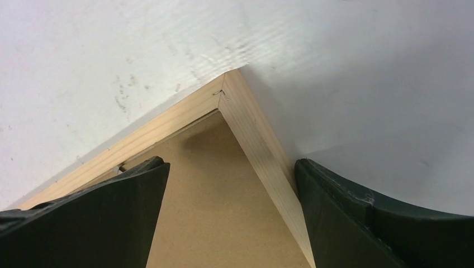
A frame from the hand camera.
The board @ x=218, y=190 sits 0.03 m from the gripper's fingertips.
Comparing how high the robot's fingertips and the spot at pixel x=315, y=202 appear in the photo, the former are higher.
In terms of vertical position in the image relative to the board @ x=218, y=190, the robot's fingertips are further up.
